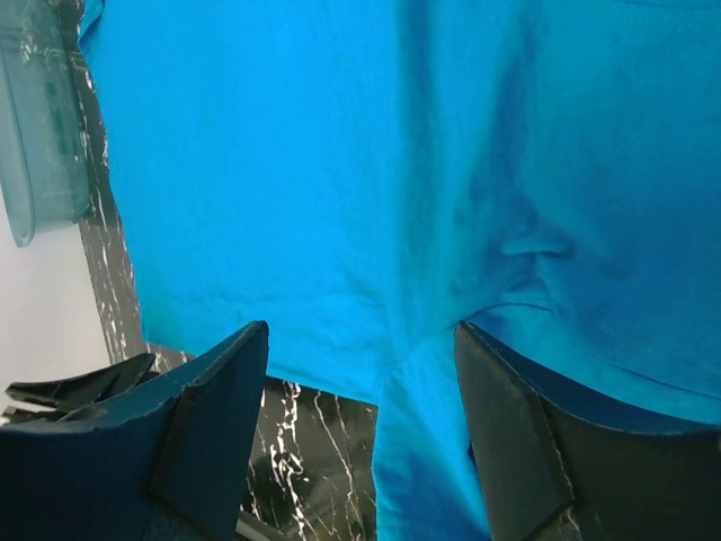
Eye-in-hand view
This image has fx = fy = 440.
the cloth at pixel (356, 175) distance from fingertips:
11.5 cm.
